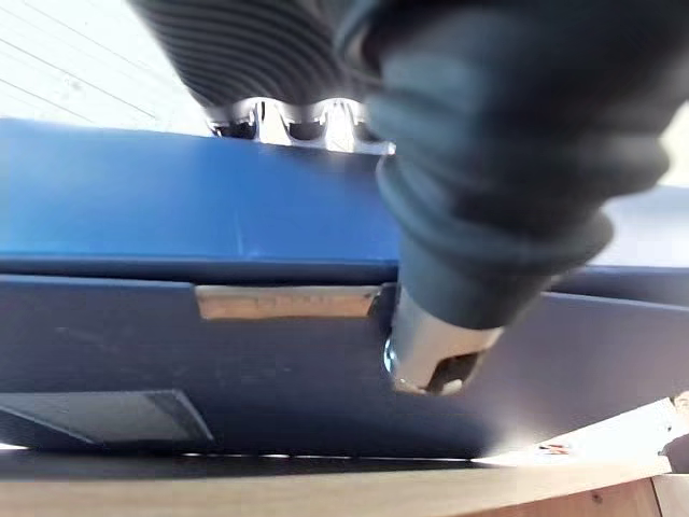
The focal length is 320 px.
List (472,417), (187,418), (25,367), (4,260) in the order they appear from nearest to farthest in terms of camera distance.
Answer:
1. (4,260)
2. (25,367)
3. (187,418)
4. (472,417)

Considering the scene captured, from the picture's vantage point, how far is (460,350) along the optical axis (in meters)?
0.079

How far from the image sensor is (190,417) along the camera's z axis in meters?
0.137

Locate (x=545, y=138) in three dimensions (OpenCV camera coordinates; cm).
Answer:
(2.7, -1.8, 4.7)

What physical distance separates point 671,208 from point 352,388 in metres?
0.134

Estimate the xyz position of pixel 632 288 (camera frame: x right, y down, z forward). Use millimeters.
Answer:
(86, 6, 102)

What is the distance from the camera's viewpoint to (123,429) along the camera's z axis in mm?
143

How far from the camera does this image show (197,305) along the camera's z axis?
78mm

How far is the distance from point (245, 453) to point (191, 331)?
5.16 inches

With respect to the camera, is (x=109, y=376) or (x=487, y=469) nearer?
(x=109, y=376)

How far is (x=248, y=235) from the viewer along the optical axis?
75 mm

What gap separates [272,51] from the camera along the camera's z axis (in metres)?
0.068

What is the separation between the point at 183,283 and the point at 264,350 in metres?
0.036

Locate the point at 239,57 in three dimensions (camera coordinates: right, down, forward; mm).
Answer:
(-25, -45, 71)

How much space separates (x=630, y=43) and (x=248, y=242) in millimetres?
70

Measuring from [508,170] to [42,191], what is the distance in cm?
10.0

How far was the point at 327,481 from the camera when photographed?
11.9 cm

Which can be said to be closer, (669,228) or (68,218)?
(68,218)

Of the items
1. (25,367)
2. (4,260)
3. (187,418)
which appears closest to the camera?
(4,260)

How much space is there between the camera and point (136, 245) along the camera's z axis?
0.070 m

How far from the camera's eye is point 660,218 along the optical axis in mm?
113

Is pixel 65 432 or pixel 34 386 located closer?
pixel 34 386

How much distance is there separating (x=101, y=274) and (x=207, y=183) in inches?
1.21
